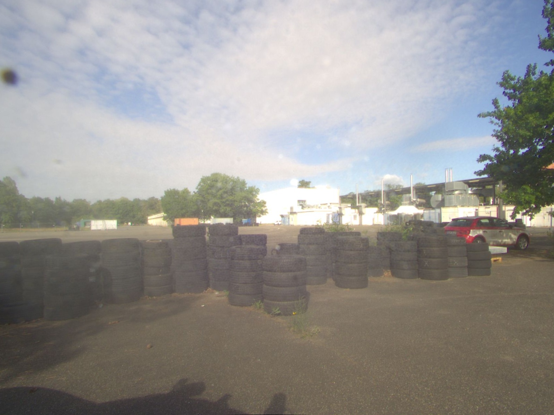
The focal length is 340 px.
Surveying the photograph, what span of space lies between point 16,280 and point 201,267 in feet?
10.0

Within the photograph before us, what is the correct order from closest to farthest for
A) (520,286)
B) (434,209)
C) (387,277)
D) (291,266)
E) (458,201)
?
(291,266) < (520,286) < (387,277) < (458,201) < (434,209)

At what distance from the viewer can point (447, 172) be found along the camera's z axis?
56426mm

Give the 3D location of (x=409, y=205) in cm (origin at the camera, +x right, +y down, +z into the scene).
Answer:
(2478, -32, 6457)

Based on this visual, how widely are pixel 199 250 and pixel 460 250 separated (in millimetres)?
6331

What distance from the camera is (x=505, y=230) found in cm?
1461

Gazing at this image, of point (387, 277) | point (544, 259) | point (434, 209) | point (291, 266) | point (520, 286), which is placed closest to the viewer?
point (291, 266)

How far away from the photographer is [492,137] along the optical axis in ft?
48.1

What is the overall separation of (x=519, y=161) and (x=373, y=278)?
724cm

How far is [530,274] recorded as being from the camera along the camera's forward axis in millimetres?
9090

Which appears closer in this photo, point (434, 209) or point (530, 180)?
point (530, 180)

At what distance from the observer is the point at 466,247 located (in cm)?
879

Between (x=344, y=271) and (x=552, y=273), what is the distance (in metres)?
6.22

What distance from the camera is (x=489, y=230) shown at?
14.3m

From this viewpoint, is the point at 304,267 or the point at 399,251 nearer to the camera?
the point at 304,267

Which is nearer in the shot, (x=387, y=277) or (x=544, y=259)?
(x=387, y=277)

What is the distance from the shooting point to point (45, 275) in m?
4.98

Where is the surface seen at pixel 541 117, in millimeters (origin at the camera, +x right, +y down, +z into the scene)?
(7325, -2390, 9703)

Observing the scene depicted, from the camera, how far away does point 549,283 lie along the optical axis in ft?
25.4

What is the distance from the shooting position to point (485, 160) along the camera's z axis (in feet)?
40.9

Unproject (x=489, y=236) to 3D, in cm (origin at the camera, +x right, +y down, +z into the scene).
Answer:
(879, 117, 1433)

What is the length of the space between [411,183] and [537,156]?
173 ft

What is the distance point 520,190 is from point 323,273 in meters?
9.58
